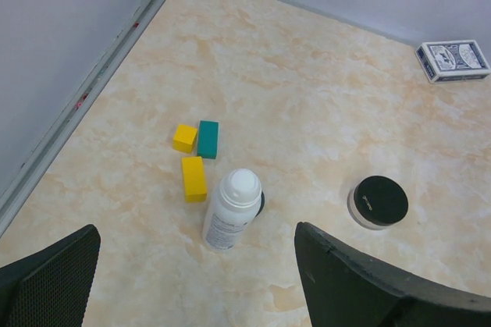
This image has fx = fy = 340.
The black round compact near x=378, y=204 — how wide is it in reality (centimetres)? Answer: Best guess: 6.7 cm.
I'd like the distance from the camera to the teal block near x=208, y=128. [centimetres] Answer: Its depth is about 44.4 cm.
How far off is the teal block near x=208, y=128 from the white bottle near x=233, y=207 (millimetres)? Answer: 198 mm or so.
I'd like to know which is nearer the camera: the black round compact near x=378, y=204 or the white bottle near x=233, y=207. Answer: The white bottle, I think.
